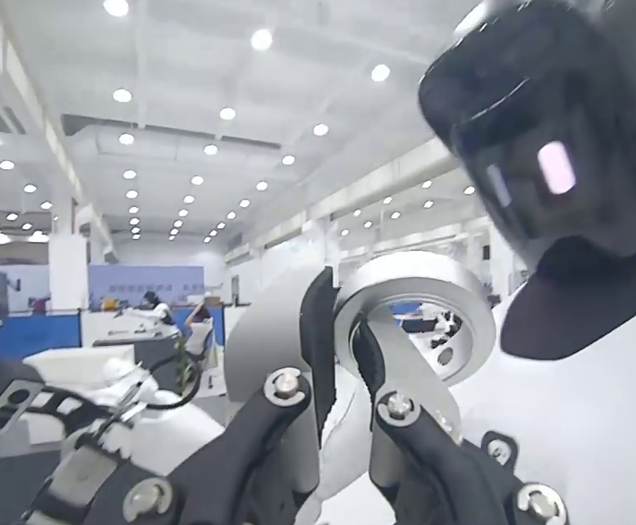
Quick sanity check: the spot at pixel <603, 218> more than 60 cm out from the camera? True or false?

False.

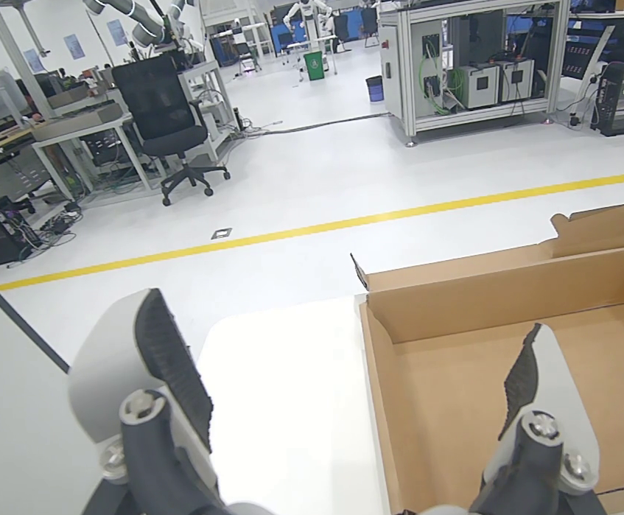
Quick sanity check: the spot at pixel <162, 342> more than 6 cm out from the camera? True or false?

True.

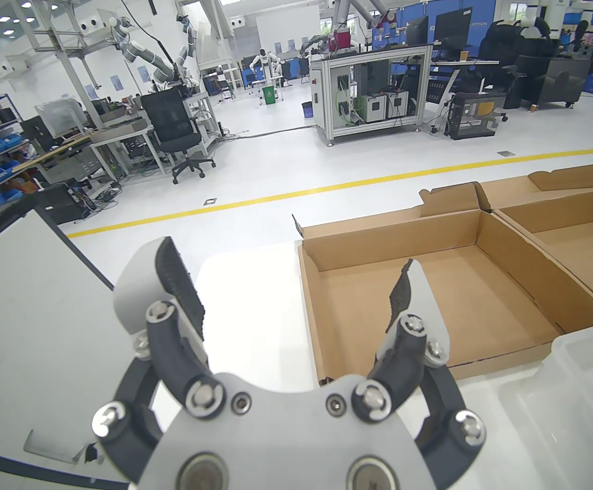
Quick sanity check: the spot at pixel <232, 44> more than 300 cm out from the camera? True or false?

True.

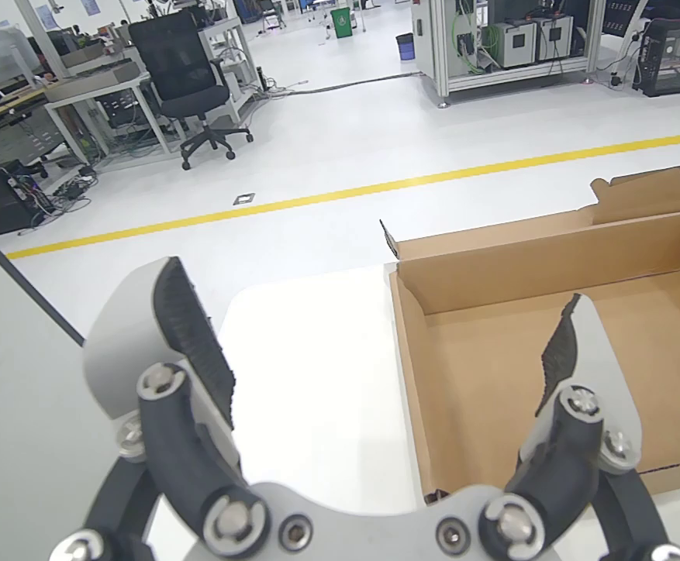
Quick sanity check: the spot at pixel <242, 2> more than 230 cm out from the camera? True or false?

True.

